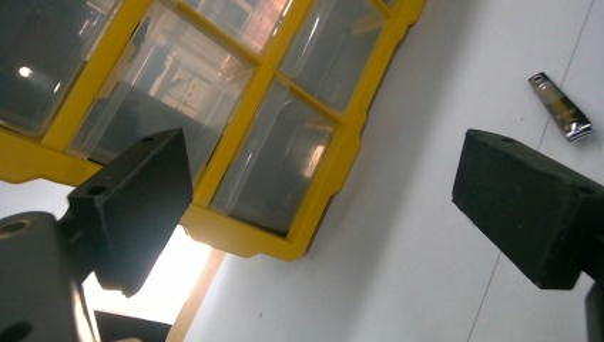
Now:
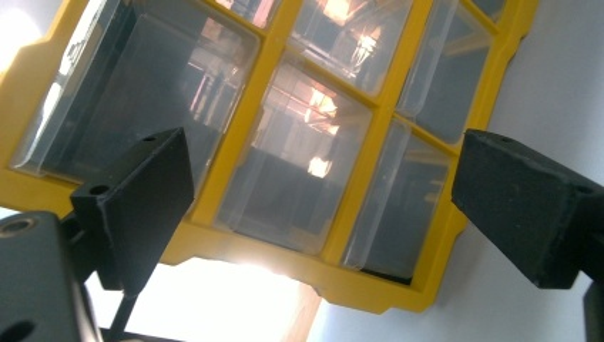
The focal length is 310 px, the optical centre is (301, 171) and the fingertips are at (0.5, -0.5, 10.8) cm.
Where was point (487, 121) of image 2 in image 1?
[373, 95]
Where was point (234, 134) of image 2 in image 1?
[97, 63]
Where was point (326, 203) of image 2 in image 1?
[202, 148]
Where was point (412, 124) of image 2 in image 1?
[293, 85]
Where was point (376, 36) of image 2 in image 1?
out of view
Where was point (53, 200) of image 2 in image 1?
out of view
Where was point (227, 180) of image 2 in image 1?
[85, 108]
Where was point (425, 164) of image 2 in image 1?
[305, 126]
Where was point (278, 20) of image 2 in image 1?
out of view
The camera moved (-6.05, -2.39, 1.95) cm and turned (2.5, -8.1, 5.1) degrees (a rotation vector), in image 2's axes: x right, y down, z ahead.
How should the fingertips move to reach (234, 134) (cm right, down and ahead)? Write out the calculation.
Match in image 1: (97, 63)
Lens distortion: small
Without the rotation = (97, 63) rotated by (-2.5, 8.1, -5.1) degrees = (150, 101)
Parallax in x = 150 − 234 = -84 px
Pixels from centre = 150 − 301 = -151 px
Depth = (focal length × move right − pixels from centre × move ahead) ÷ parallax = (310 × (-6.05) − (-151) × 1.95) ÷ (-84) = (-1875.5 − (-294.45)) ÷ (-84) = -1581.05 ÷ (-84) = 18.8 cm
Right of the camera = (x − centre x) × depth ÷ focal length = (234 − 301) × 18.8 ÷ 310 = -4.1 cm
Down from the camera = (y − centre y) × depth ÷ focal length = (134 − 171) × 18.8 ÷ 310 = -2.2 cm
Offset = (right, down, depth) − fingertips = (-4.1, -2.2, 18.8) − (0.5, -0.5, 10.8) = (-4.6, -1.7, 8.0) cm
Between the fingers? no
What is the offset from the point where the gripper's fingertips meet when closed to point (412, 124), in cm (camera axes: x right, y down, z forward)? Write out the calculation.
Match in image 1: (293, 85)
Lens distortion: small
Without the rotation = (293, 85) rotated by (-2.5, 8.1, -5.1) degrees = (330, 98)
Parallax in x = 330 − 412 = -82 px
Pixels from centre = 330 − 301 = 29 px
Depth = (focal length × move right − pixels from centre × move ahead) ÷ parallax = (310 × (-6.05) − 29 × 1.95) ÷ (-82) = (-1875.5 − 56.55) ÷ (-82) = -1932.05 ÷ (-82) = 23.6 cm
Right of the camera = (x − centre x) × depth ÷ focal length = (412 − 301) × 23.6 ÷ 310 = 8.5 cm
Down from the camera = (y − centre y) × depth ÷ focal length = (124 − 171) × 23.6 ÷ 310 = -3.6 cm
Offset = (right, down, depth) − fingertips = (8.5, -3.6, 23.6) − (0.5, -0.5, 10.8) = (8.0, -3.1, 12.8) cm
Between the fingers? no
